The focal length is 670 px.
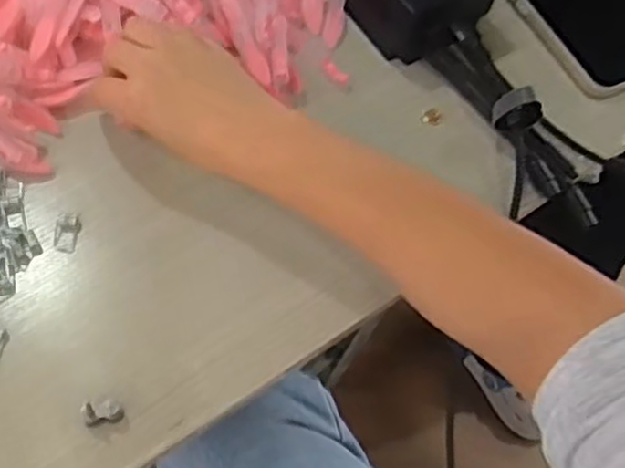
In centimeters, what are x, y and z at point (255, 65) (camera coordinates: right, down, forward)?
(-4.4, -11.2, 48.3)

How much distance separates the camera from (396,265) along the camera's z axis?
0.382 metres

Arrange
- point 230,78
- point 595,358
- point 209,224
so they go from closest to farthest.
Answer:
point 595,358, point 230,78, point 209,224

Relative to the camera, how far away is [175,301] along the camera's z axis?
0.407 metres

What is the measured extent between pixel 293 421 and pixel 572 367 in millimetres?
182

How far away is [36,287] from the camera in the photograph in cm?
40.0

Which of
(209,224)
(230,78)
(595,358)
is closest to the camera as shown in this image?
(595,358)

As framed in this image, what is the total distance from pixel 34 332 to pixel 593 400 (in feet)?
0.975

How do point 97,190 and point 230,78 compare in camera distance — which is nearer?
point 230,78

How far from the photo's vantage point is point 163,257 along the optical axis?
41.9cm

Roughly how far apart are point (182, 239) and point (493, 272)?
0.599 ft

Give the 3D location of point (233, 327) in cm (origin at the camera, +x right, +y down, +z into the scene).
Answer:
(-4.9, 5.8, 40.4)

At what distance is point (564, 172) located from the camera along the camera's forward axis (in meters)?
0.482

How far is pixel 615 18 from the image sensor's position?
54.2 centimetres

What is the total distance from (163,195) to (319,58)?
149mm

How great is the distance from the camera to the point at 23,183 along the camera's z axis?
1.425 ft

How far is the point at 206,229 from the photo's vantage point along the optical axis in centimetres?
43.2

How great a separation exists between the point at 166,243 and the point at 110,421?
12.1 cm

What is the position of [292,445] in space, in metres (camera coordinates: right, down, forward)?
(-0.014, 0.139, 0.429)

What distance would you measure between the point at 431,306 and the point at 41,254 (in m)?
0.240

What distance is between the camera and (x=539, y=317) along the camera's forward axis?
1.163ft

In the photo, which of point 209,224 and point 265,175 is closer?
point 265,175

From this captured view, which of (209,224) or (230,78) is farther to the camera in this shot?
(209,224)
